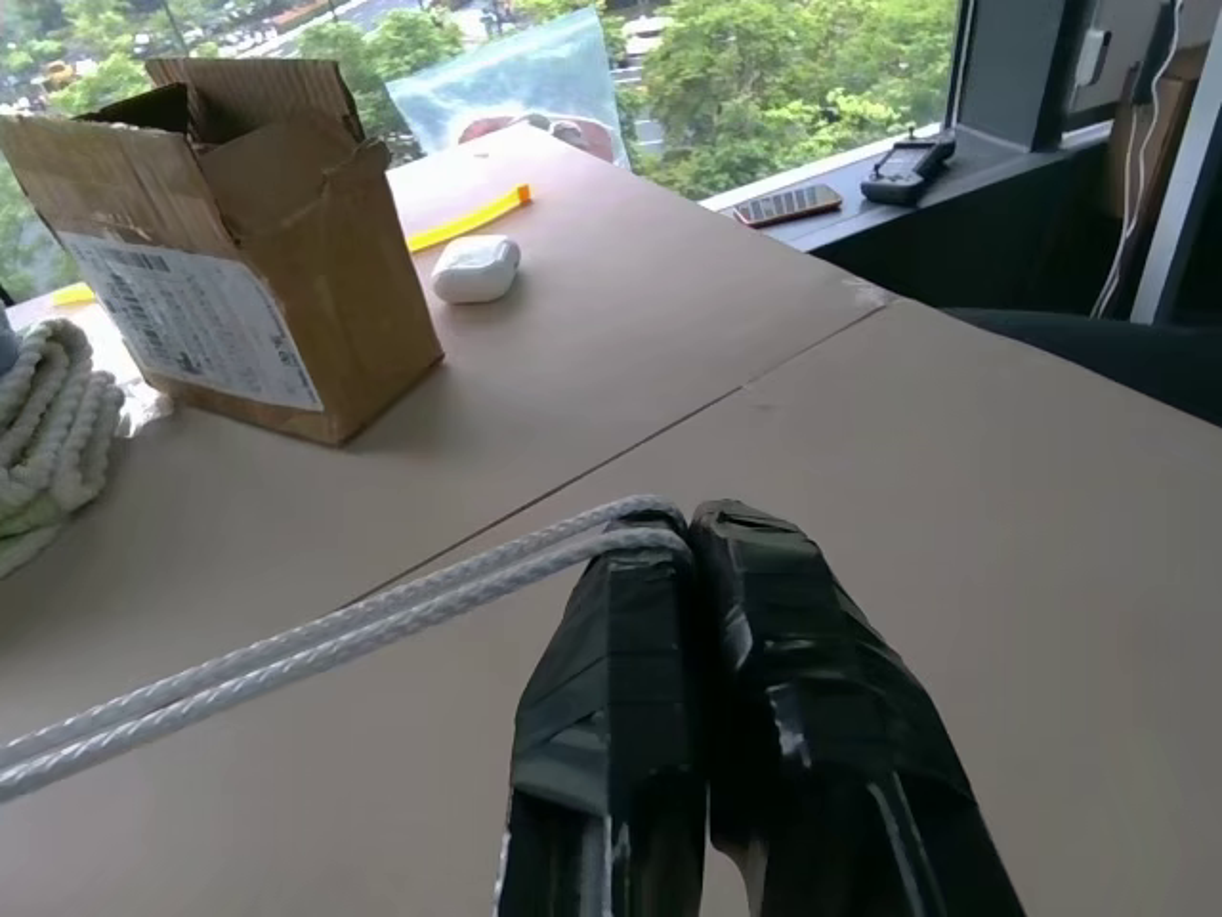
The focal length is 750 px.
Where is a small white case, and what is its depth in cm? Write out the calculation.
Pixel: (472, 270)
Opposite edges: (432, 270), (518, 270)
Apparent size = 518 - 432 = 86 px
Actual size ≈ 4.9 cm
Distance from the camera = focal length × actual size / apparent size = 750 × 4.9 / 86 = 42.7 cm
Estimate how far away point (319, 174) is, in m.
0.326
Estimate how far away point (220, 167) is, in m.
0.281
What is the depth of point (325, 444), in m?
0.346
